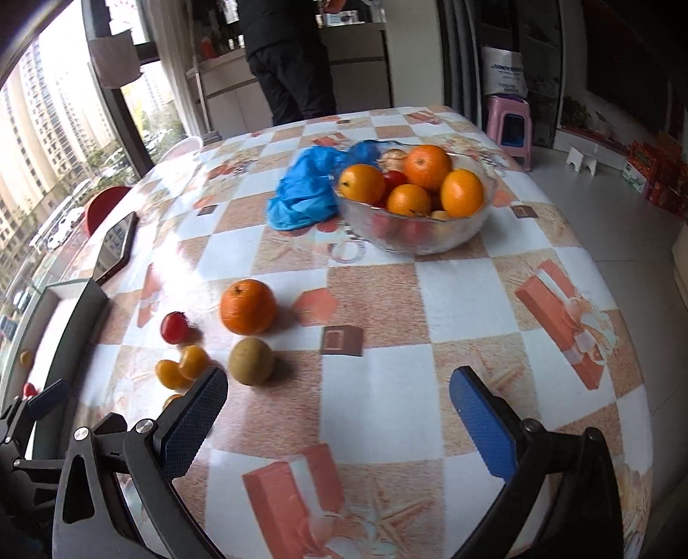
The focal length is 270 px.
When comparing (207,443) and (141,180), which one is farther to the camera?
(141,180)

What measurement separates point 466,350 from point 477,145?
0.303 m

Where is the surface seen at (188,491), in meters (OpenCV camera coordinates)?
(-0.089, 0.117, 0.104)

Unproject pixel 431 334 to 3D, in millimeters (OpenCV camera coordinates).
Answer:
(55, 24, 149)

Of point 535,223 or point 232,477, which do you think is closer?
point 232,477

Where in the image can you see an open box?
[82,318]

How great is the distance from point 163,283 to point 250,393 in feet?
0.511

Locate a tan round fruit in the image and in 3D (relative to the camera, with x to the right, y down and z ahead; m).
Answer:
(252, 360), at (-0.045, 0.035, 0.131)

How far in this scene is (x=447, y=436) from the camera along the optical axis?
0.366 ft

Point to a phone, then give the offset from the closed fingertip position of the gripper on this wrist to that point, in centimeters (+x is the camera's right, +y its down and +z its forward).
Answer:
(116, 247), offset (-32.0, -10.3, 14.9)

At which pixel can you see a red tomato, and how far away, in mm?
(176, 328), 162 mm

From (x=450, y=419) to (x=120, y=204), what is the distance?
667mm

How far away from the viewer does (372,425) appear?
0.123 metres

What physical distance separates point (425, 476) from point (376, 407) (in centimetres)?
4.6

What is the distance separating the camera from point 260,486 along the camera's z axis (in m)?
0.107

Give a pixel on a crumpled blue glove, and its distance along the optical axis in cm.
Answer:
(305, 198), 22.0 cm

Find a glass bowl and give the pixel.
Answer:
(430,241)

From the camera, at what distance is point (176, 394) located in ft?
0.481

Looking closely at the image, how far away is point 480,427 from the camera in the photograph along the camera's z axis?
0.075m

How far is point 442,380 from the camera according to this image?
0.430ft

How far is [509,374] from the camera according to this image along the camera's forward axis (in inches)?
4.84

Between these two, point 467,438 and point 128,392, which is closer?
point 467,438

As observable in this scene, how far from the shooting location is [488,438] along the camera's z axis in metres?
0.068
